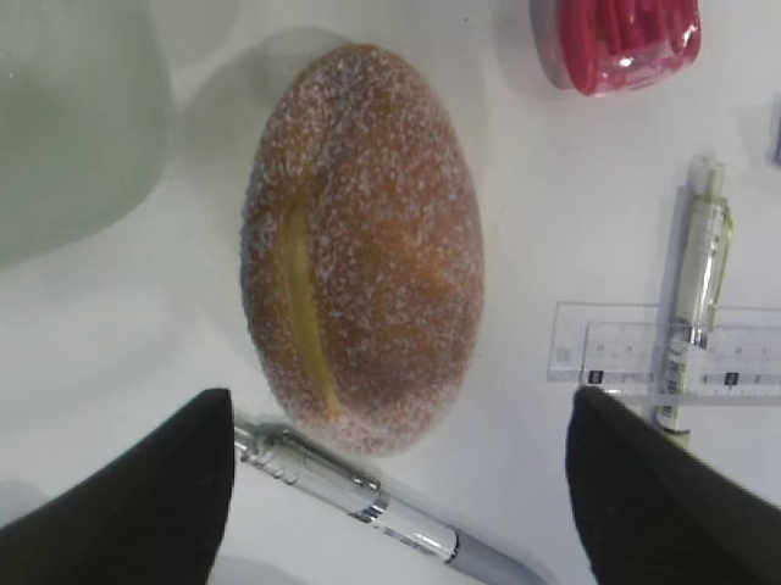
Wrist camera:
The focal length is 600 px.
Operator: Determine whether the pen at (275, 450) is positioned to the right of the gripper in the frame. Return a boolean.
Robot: false
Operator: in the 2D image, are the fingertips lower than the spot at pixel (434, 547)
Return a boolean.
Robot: False.
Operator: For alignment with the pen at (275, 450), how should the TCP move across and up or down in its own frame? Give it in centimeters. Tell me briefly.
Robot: Shift 4.1 centimeters left and 5.2 centimeters down.
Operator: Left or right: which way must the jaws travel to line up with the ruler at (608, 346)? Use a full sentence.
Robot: With respect to the fingers, the ruler at (608, 346) is located on the right.
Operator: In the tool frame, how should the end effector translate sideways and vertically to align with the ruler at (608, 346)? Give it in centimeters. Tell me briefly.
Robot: Move 7.2 centimeters right and 2.6 centimeters down.
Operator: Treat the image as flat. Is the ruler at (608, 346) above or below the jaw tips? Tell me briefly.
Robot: In the image, the ruler at (608, 346) is above the jaw tips.
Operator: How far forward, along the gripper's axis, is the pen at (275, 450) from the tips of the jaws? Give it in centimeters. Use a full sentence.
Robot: The fingertips would draw level with the pen at (275, 450) after a forward move of 6.2 centimeters.
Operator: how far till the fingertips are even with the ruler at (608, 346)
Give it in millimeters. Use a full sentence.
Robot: The gripper's remaining advance to be level with the ruler at (608, 346) is 84 millimeters.
